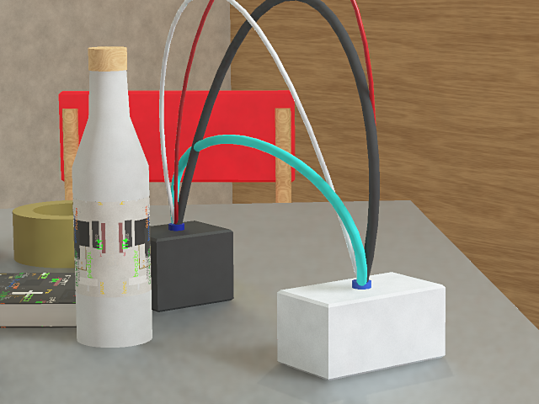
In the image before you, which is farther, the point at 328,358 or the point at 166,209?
the point at 166,209

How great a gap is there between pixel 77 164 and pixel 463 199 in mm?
3595

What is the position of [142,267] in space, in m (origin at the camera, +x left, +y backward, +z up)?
(0.099, -1.272, -0.051)

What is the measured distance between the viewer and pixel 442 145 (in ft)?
15.82

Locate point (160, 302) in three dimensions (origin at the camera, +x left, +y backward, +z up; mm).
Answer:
(93, -1385, -85)

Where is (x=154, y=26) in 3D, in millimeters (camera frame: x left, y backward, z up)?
(373, -5290, 570)

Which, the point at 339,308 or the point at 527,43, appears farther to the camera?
the point at 527,43

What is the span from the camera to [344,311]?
116.7 cm

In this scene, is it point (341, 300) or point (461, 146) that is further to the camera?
point (461, 146)

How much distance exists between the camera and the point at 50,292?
137.2 cm

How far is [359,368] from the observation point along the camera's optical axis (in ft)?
3.88

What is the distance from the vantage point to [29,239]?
1.58 m

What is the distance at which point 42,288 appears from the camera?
1.39 meters

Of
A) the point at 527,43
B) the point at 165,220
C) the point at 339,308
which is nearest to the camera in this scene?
the point at 339,308

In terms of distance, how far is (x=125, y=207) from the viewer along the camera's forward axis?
4.115 feet

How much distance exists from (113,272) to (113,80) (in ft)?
0.48

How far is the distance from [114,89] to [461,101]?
3.56 metres

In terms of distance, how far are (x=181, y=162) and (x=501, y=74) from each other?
3295 mm

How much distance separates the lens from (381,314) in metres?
1.19

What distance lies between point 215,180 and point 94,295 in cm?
165.0

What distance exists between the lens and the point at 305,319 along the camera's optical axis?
3.879 ft

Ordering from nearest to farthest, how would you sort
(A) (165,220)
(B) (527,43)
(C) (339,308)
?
(C) (339,308), (A) (165,220), (B) (527,43)
